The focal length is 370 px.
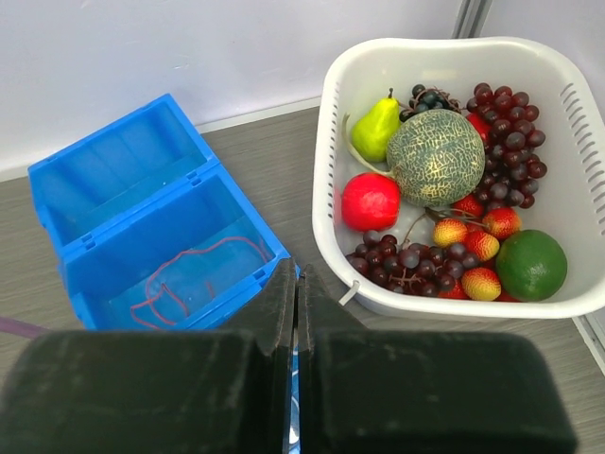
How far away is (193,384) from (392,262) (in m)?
0.386

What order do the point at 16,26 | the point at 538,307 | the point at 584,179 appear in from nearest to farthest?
1. the point at 538,307
2. the point at 584,179
3. the point at 16,26

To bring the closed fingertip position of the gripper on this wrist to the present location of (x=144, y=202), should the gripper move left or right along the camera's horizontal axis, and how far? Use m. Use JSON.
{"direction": "left", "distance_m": 0.180}

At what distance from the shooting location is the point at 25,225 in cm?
55.6

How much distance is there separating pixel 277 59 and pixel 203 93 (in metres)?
0.129

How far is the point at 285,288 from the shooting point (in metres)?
0.112

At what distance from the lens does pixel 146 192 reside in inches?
22.09

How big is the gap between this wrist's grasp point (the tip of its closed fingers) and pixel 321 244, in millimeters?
192

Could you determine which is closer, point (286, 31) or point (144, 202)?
point (144, 202)

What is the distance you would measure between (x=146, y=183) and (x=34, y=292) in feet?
0.702

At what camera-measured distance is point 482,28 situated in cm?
55.4

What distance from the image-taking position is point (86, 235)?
0.406 m

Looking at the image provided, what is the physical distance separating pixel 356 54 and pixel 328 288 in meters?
0.294

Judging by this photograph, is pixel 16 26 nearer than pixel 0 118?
Yes

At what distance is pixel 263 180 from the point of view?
0.561 meters

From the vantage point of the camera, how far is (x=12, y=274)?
1.705 ft

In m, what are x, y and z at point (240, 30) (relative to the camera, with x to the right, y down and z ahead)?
(-0.089, -0.274, 0.514)

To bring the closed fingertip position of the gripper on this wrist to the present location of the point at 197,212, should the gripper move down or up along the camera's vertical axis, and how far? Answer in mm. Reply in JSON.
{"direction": "up", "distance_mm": 36}

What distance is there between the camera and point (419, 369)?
0.107 feet

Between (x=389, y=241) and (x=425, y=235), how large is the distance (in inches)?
2.89

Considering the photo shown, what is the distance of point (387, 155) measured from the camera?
0.480 meters

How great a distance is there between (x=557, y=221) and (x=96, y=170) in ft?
1.918

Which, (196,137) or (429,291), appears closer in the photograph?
(429,291)

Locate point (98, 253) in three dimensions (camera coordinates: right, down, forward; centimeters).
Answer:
(-23.1, 3.0, 41.4)

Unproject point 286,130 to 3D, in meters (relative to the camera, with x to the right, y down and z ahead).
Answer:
(-0.028, -0.155, 0.602)

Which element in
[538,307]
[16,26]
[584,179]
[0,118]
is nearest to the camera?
[538,307]

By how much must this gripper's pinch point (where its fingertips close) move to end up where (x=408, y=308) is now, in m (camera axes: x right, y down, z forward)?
(0.092, 0.052, 0.165)
